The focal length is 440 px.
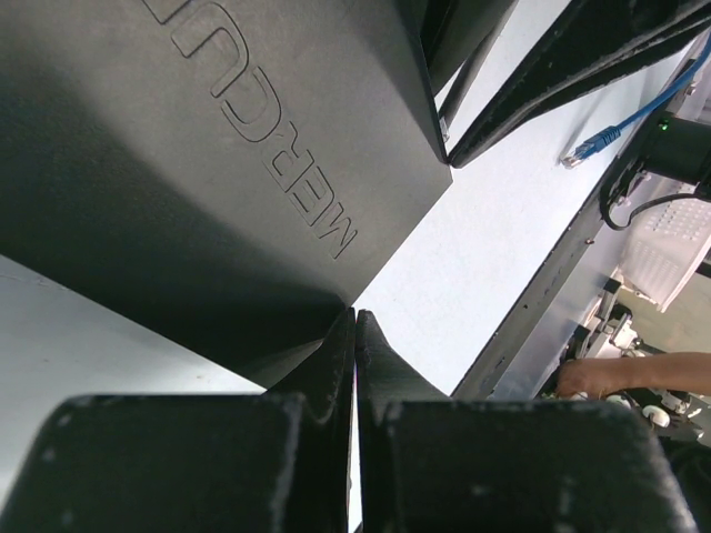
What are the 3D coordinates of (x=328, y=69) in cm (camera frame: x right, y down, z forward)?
(-0.7, -4.6, 9.9)

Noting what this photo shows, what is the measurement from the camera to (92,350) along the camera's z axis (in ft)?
0.374

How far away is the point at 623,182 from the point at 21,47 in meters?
0.538

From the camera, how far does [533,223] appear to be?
350mm

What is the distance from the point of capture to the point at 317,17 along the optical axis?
0.298 feet

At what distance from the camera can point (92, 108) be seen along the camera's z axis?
0.228 ft

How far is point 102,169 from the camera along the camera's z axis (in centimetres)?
7.5

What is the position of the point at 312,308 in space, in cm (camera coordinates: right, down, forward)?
(-1.5, 1.2, 13.6)

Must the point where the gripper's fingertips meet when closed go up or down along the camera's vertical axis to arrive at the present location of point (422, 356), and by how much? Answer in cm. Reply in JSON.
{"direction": "down", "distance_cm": 4.3}

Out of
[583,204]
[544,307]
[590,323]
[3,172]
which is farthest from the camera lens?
[590,323]

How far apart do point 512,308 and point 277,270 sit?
354 mm

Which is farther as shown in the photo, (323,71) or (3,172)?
(323,71)

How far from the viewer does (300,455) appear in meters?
0.038

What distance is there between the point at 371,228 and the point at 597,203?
1.396 ft

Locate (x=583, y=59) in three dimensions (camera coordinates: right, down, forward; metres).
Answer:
(0.057, -0.053, 0.109)

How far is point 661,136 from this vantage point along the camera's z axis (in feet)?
1.550

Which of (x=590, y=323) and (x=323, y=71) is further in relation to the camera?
(x=590, y=323)

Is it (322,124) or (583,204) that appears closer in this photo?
(322,124)

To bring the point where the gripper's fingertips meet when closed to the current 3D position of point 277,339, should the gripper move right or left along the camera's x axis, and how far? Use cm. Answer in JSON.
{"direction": "left", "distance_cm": 2.3}

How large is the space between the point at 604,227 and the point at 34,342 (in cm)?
62.8

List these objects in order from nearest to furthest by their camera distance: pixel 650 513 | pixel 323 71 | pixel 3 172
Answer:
pixel 650 513 < pixel 3 172 < pixel 323 71

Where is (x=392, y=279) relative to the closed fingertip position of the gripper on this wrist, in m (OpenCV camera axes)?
(0.019, -0.013, 0.069)

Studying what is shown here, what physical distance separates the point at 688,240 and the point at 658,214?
2.45 inches

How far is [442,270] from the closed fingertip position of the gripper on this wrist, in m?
0.123

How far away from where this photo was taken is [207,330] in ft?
0.356

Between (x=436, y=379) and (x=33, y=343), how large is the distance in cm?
29.4

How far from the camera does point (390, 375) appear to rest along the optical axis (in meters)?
0.091
